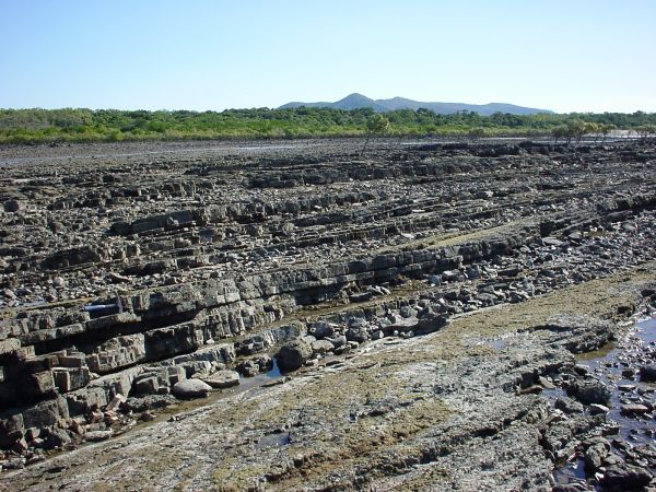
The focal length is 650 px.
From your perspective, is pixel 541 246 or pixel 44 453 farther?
pixel 541 246

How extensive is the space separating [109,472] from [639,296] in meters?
16.7

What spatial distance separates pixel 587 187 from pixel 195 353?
32.8 metres

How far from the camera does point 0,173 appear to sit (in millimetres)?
52500

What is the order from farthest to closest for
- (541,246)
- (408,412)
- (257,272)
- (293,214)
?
(293,214) → (541,246) → (257,272) → (408,412)

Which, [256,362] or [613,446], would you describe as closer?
[613,446]

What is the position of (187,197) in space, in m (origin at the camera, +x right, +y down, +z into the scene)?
(-8.44, -2.92, 39.00)

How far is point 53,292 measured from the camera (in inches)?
862

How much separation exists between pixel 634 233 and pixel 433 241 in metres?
10.6

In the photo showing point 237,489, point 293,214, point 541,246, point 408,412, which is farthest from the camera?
point 293,214

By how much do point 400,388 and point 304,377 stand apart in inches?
108

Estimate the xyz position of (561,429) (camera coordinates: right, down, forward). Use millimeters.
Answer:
(4510, 3539, 12547)

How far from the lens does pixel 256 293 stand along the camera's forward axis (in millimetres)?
20609

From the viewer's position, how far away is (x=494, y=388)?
45.2 feet

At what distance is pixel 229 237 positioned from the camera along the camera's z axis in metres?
29.0

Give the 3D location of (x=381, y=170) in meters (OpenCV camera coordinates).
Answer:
(3.92, -5.62, 48.03)

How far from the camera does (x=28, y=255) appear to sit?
1024 inches

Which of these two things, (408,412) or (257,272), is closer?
(408,412)

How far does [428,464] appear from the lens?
1120 cm

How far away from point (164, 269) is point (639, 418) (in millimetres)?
16505

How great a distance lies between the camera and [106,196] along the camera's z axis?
126 ft

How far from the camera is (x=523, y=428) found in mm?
12352

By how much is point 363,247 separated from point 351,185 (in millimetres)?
17485
